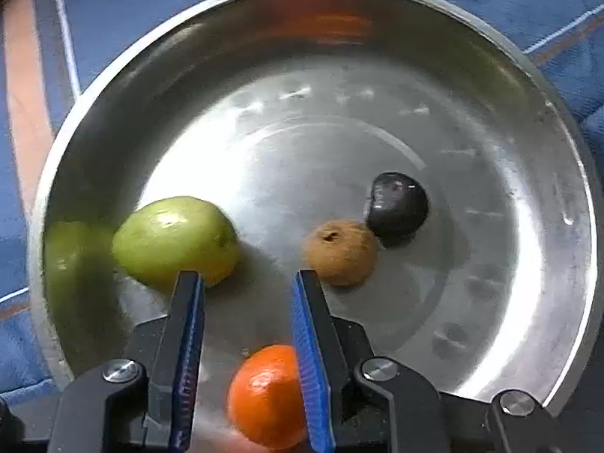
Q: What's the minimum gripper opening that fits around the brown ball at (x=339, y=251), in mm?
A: 29 mm
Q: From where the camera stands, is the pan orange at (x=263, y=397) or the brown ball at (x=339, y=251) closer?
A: the pan orange
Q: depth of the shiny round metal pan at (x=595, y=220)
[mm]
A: 136 mm
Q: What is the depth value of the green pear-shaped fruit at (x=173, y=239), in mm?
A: 163 mm
